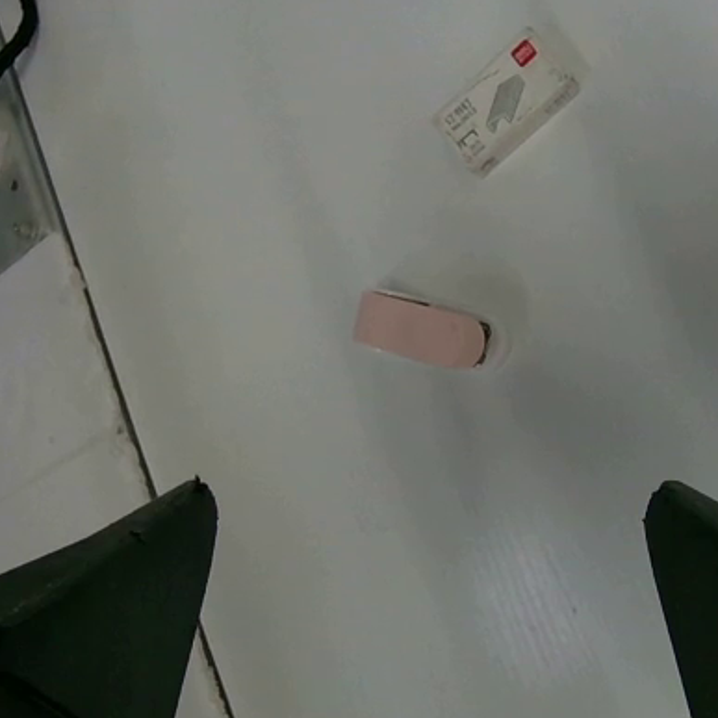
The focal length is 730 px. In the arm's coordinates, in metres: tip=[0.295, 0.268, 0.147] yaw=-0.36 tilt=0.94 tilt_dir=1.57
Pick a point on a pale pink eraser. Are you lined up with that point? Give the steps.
Pale pink eraser: pixel (399, 325)
Spot straight below the gripper: (606, 446)
Gap right in the picture ≈ -0.077 m
Gap up in the picture ≈ 0.049 m
Picture right, in the arm's axes = (cos(yaw), sin(yaw)) = (cos(-0.36), sin(-0.36)) = (0.936, -0.352)
Picture up, in the arm's axes = (-sin(yaw), cos(yaw)) = (0.352, 0.936)
Move = gap right × picture right + gap up × picture up = -0.077 × (0.936, -0.352) + 0.049 × (0.352, 0.936) = (-0.055, 0.073) m
Target = tip + move = (0.295, 0.268) + (-0.055, 0.073) = (0.240, 0.341) m
Distance to move = √((-0.055)² + 0.073²) = 0.091 m
Lined up (within 0.02 m)? 0.091 ≥ 0.02, so no
